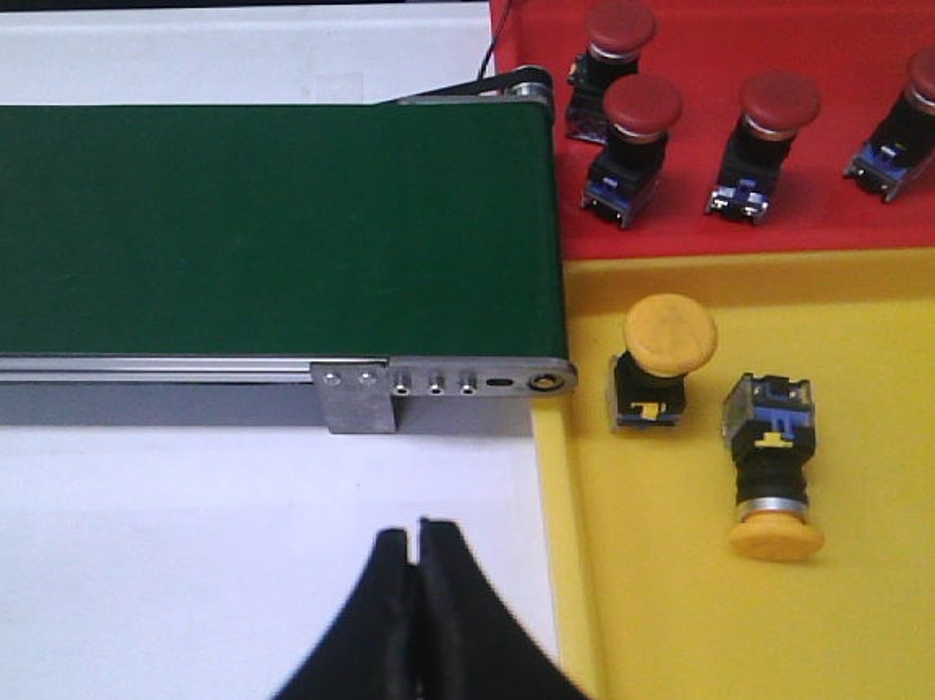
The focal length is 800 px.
<question>Determine whether the yellow button at column 670, row 332 is narrower than 0.015m.</question>
<answer>No.</answer>
